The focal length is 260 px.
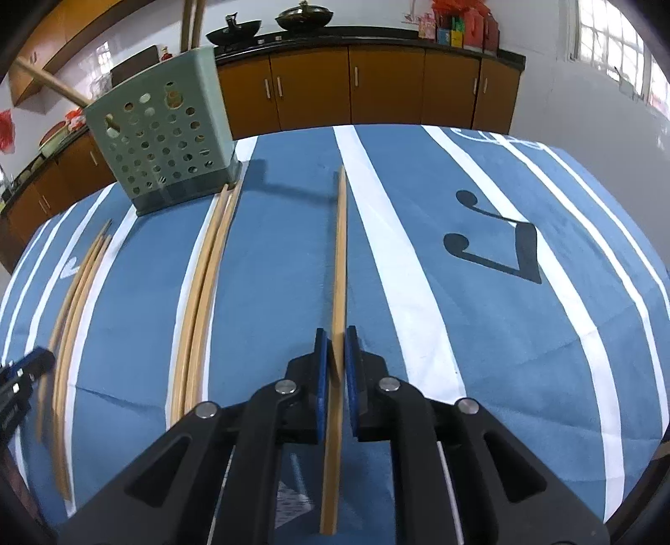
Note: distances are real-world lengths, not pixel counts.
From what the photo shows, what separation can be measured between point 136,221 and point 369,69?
1.287 meters

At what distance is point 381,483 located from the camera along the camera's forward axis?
0.085m

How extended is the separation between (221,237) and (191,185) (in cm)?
8.8

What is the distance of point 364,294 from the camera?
0.486 feet

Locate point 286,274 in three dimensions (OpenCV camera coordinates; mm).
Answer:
(-30, 1, 159)

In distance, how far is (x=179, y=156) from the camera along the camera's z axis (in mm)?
187

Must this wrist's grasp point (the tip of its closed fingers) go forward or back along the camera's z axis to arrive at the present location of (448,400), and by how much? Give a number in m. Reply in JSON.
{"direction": "back", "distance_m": 0.022}

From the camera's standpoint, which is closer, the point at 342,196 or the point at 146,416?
the point at 146,416

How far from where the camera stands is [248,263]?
16.7 cm

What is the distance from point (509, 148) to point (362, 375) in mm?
403

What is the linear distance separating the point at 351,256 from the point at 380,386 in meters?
0.103

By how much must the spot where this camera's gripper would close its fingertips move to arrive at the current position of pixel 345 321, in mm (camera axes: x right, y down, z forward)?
(5, -11, 6)

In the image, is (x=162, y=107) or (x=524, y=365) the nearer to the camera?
(x=524, y=365)

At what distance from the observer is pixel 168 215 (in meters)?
0.214

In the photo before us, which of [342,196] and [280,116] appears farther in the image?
[280,116]

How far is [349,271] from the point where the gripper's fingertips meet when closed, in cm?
4.9

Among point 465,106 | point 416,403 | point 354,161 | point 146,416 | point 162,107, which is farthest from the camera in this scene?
point 465,106

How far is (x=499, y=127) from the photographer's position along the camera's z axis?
4.194ft

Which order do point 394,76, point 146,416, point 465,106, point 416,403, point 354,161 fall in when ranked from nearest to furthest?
point 416,403
point 146,416
point 354,161
point 394,76
point 465,106

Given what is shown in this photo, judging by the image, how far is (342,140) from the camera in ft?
0.932

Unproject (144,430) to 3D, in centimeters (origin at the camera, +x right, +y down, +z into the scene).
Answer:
(-10.8, 8.9, 9.6)

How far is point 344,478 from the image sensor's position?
0.288 ft

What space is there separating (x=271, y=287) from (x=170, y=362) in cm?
8.0

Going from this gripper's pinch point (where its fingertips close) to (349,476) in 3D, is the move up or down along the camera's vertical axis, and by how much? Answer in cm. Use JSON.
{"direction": "down", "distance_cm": 5.3}

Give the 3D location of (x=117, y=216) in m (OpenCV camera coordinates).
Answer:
(-0.268, -0.070, 0.229)

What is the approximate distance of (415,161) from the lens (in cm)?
24.7

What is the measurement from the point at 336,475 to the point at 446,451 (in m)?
0.056
